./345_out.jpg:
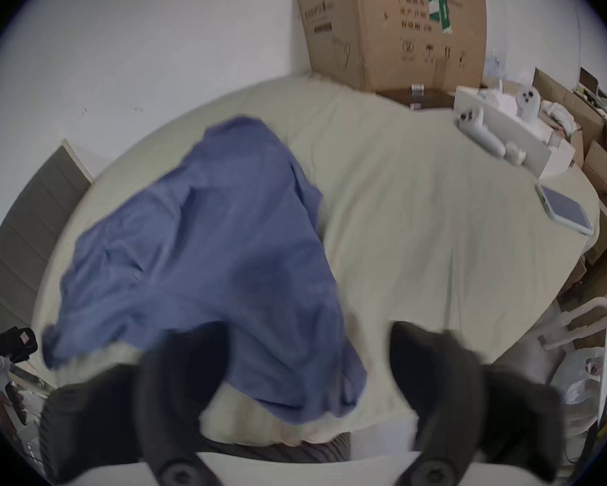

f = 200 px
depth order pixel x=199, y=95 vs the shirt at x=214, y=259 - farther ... pixel x=199, y=95
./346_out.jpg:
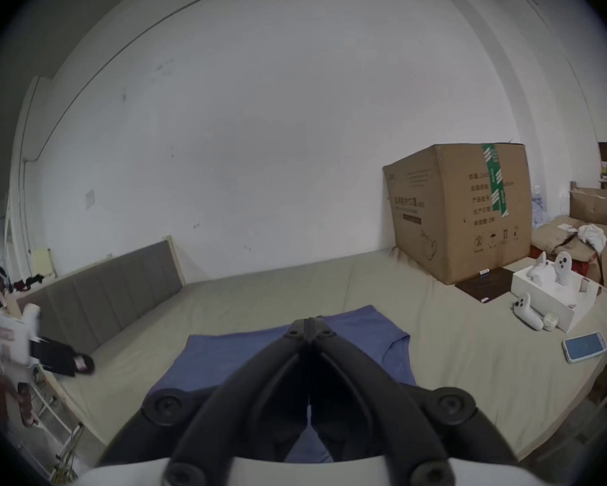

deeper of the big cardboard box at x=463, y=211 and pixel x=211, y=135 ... pixel x=211, y=135
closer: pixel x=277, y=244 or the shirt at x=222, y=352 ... shirt at x=222, y=352
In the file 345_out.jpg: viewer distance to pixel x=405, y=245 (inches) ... 7.3
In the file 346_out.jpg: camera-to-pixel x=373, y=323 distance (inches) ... 21.0
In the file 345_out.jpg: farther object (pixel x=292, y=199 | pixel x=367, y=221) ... pixel x=292, y=199
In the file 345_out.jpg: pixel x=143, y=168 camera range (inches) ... 17.4
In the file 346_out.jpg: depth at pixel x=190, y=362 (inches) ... 19.2
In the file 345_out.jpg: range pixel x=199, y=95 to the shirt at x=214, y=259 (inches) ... 40.1
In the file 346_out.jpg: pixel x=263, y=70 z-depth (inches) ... 39.9
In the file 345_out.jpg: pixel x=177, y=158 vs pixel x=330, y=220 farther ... pixel x=177, y=158
